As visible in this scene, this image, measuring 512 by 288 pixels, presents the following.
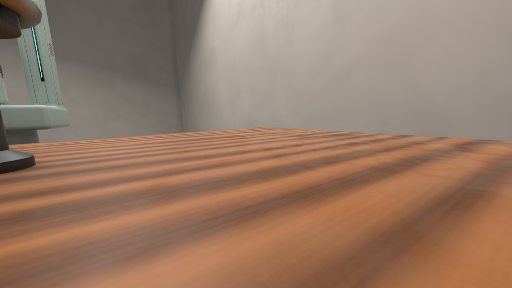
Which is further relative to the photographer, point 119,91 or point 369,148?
point 119,91

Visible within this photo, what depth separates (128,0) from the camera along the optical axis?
2.573 metres

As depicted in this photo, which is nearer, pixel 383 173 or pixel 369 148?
pixel 383 173

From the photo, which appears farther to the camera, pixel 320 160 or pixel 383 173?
pixel 320 160

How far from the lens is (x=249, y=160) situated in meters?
0.205

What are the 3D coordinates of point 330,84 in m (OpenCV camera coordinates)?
(0.294, -0.234, 0.746)

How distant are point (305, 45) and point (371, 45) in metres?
0.293

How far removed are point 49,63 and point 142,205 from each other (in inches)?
44.53

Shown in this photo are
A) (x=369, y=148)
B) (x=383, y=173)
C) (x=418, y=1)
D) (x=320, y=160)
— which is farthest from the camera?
(x=418, y=1)

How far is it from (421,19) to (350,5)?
0.238 metres

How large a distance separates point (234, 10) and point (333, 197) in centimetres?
154.5

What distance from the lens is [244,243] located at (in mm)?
72

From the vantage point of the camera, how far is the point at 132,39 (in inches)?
104.06

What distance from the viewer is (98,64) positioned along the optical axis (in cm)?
247.9

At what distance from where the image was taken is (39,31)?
0.769m

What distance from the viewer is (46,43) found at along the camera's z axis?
2.602 ft

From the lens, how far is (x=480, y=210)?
0.090m

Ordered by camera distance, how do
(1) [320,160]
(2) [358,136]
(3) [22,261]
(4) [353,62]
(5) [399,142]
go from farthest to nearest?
1. (4) [353,62]
2. (2) [358,136]
3. (5) [399,142]
4. (1) [320,160]
5. (3) [22,261]

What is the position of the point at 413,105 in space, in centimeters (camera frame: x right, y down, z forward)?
(44.4, -10.8, 53.3)

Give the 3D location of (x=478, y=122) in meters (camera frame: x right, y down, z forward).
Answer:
(0.513, -0.050, 0.436)

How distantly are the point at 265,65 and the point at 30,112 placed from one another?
1007 mm

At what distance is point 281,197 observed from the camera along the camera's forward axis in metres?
0.111

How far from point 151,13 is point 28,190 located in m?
3.494
